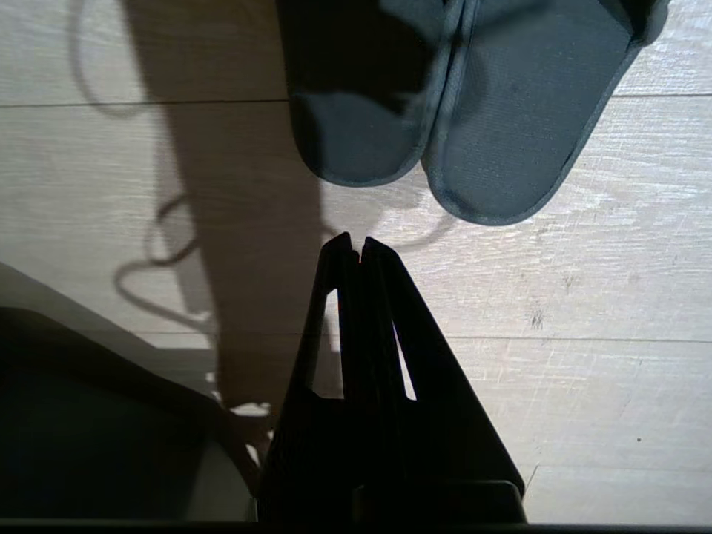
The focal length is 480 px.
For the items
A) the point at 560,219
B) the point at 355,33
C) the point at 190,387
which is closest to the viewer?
the point at 355,33

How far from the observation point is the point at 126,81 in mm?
257

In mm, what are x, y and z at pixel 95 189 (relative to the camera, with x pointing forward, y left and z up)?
(299, 170, 51)

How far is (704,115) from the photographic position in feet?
0.91

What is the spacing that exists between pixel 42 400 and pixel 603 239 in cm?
43.7

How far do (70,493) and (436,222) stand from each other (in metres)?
0.32

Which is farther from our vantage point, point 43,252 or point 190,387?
point 190,387

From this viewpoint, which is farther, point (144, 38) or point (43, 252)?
point (43, 252)

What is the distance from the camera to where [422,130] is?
26.8cm

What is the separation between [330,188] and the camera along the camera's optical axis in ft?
1.00

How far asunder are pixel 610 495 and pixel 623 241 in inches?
15.61

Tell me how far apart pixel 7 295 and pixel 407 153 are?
330mm

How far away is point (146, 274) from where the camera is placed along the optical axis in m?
0.35

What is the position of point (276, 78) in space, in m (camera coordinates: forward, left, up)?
(0.259, 0.044, 0.103)

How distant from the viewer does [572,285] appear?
359 millimetres

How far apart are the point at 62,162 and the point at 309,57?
171 mm

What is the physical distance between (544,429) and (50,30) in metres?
0.51

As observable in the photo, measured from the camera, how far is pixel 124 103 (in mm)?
264

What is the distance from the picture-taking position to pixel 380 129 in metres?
0.27

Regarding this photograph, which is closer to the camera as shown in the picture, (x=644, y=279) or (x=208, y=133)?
(x=208, y=133)

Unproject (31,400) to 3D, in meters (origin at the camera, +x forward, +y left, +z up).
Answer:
(0.361, 0.258, -0.106)

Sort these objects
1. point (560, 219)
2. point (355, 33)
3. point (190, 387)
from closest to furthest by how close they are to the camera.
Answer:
point (355, 33) < point (560, 219) < point (190, 387)

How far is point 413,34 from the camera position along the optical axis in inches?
9.30
